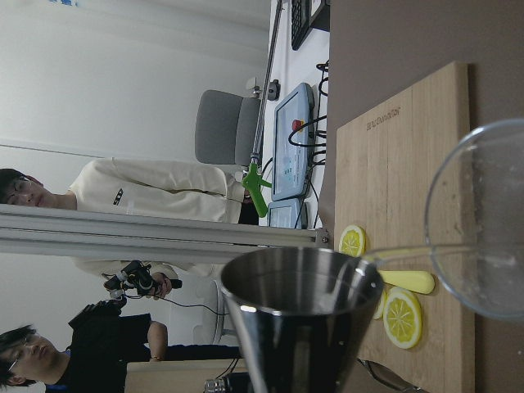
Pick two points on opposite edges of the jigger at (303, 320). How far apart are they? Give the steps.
Real span ≈ 6.7 cm
Endpoints: (232, 320), (370, 320)
Apparent span = 370 − 232 = 138 px
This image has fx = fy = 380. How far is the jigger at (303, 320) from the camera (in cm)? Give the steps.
Depth = focal length × real span ÷ apparent span = 380 × 6.7 ÷ 138 = 18.4 cm
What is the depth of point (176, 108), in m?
2.589
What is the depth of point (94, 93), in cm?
244.2
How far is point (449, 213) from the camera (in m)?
0.144
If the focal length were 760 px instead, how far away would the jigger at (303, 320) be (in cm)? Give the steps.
Depth = focal length × real span ÷ apparent span = 760 × 6.7 ÷ 138 = 36.9 cm
